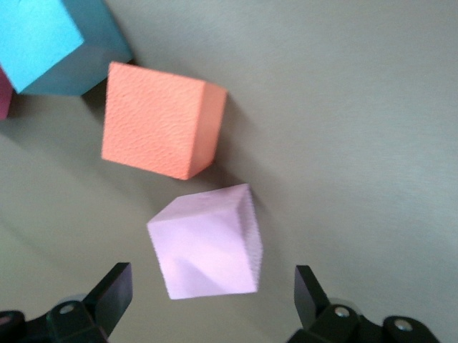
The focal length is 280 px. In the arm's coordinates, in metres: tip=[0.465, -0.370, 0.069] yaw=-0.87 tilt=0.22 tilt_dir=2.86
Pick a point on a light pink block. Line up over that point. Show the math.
Light pink block: at (208, 250)
Where the gripper would land: (219, 266)
Error right in the picture ~ -0.007 m
Error up in the picture ~ 0.011 m
Picture right, in the arm's axes = (cos(yaw), sin(yaw)) = (cos(-0.87), sin(-0.87)) = (0.645, -0.764)
Picture up, in the arm's axes = (-sin(yaw), cos(yaw)) = (0.764, 0.645)
Move = error right * picture right + error up * picture up = -0.007 * (0.645, -0.764) + 0.011 * (0.764, 0.645) = (0.004, 0.012) m
Goal = tip + move = (0.465, -0.370) + (0.004, 0.012) = (0.469, -0.358) m
Length of the move = sqrt(0.004**2 + 0.012**2) = 0.013 m
Already lined up (within 0.02 m)? 0.013 < 0.02, so yes
